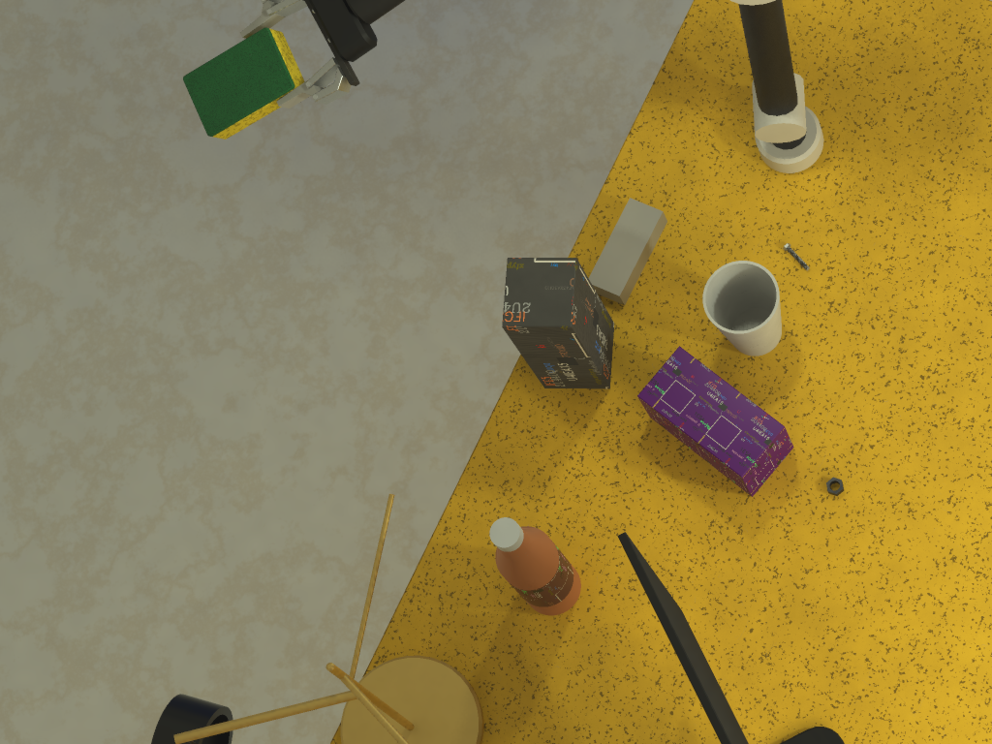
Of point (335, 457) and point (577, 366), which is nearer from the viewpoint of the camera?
point (577, 366)

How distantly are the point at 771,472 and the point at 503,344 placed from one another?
93.4 centimetres

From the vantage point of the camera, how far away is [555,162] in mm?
3964

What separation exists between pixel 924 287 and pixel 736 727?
0.55m

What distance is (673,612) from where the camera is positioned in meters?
2.72

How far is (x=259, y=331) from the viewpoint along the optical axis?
3.98 m

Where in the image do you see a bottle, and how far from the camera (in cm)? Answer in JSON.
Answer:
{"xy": [535, 567], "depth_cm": 288.5}

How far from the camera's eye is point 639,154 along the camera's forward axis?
3.16 meters

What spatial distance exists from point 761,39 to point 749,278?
294 millimetres

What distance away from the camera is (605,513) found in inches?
120.12

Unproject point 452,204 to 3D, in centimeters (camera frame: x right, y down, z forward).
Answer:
(-5.8, -22.6, 397.8)

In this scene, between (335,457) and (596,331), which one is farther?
(335,457)

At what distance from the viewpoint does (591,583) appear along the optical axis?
9.948ft

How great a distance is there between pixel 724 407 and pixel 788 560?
0.17 metres

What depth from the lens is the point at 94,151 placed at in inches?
162.29

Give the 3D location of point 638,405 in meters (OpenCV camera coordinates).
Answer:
(0.150, 0.035, 3.078)

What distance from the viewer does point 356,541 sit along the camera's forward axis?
12.680ft
